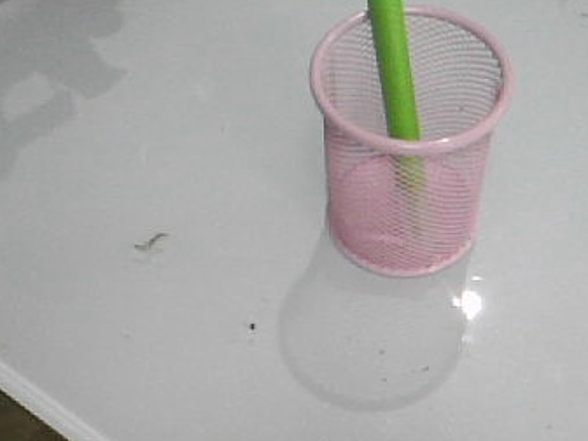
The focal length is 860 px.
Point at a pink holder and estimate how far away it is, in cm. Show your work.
Position in the image: (403, 198)
Edge pixels: (326, 151), (493, 131)
Apparent size = sqrt((493 - 326)^2 + (151 - 131)^2) = 168 px
True size: about 7.4 cm
Depth = focal length * true size / apparent size = 860 * 7.4 / 168 = 37.9 cm
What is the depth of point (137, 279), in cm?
43.7
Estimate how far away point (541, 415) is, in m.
0.406
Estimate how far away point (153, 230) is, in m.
0.452
